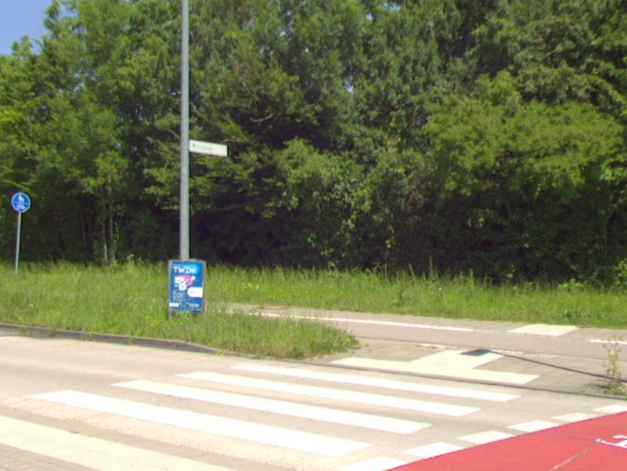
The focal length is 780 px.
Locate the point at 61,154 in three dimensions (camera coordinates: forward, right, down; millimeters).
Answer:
(30827, -10147, -3143)

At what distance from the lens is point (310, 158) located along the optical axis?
22.8 metres

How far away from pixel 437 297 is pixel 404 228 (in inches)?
191

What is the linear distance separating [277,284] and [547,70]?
9.03m

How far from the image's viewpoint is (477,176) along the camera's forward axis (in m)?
19.7

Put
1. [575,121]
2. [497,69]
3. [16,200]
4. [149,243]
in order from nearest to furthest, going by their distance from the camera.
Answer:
[575,121]
[497,69]
[16,200]
[149,243]

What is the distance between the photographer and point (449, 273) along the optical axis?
21282mm

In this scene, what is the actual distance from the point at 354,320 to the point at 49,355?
633 cm

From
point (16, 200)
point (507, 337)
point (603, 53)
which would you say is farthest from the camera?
point (16, 200)

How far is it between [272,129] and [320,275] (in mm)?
5621

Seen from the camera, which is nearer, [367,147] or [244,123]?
[367,147]

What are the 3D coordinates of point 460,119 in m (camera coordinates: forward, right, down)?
(19.54, 3.64, -2.80)

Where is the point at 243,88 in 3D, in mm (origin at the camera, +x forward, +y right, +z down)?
(23008, -2081, -4217)

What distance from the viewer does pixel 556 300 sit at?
16.6m

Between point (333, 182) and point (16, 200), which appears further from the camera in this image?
point (16, 200)

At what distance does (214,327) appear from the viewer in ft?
40.1

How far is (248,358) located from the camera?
439 inches

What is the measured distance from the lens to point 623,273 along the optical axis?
62.6ft

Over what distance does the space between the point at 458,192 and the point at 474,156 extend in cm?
184

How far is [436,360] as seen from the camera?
35.3ft

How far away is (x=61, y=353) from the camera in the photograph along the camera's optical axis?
11.4 m

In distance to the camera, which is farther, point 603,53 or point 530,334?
point 603,53

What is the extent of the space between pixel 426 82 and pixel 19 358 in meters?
16.0
